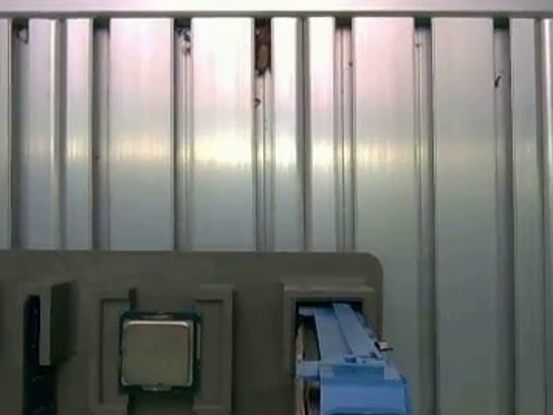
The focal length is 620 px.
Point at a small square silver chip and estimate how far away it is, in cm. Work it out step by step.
Position in the image: (155, 344)
Edges: (121, 353), (194, 353)
Apparent size = 194 - 121 = 73 px
Actual size ≈ 3.3 cm
Depth = focal length · actual size / apparent size = 620 · 3.3 / 73 = 28.0 cm
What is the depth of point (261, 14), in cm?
30.7
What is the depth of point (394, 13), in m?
0.308
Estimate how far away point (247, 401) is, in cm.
29.1
